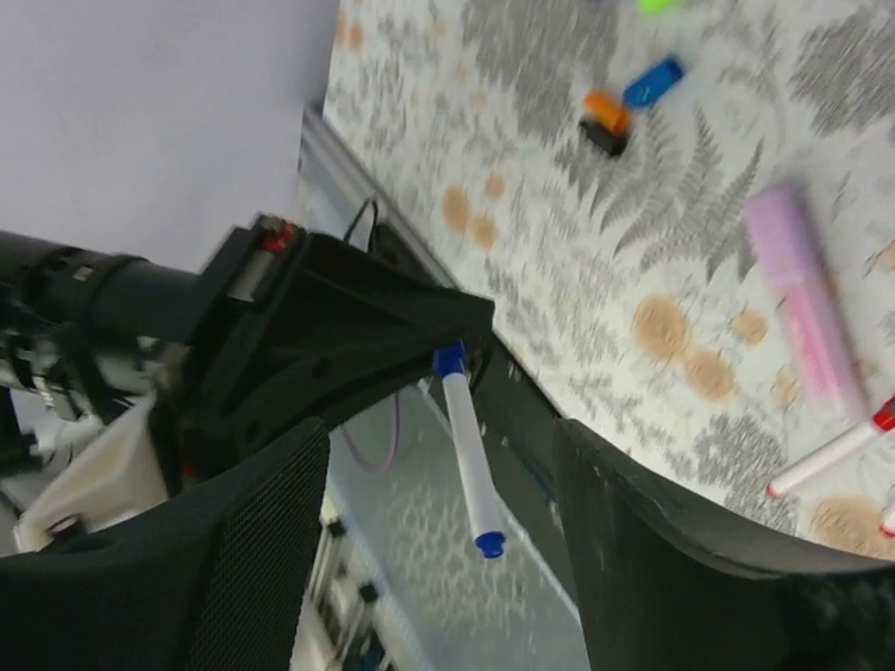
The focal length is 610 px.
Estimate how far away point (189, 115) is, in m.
0.64
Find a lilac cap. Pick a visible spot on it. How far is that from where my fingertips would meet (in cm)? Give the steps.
Where the fingertips would meet: pixel (441, 416), depth ≈ 14.9 cm
Lilac cap: pixel (778, 227), depth ≈ 28.4 cm
Ahead = object depth - fingertip depth = 28.4 - 14.9 = 13.5 cm
Right of the fingertips ≈ 15.8 cm
Down from the fingertips ≈ -7.3 cm
Distance = √(ahead² + right² + down²) = √(13.5² + 15.8² + (-7.3)²) = 22.0 cm
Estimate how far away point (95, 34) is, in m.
0.54
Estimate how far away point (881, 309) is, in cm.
27.1
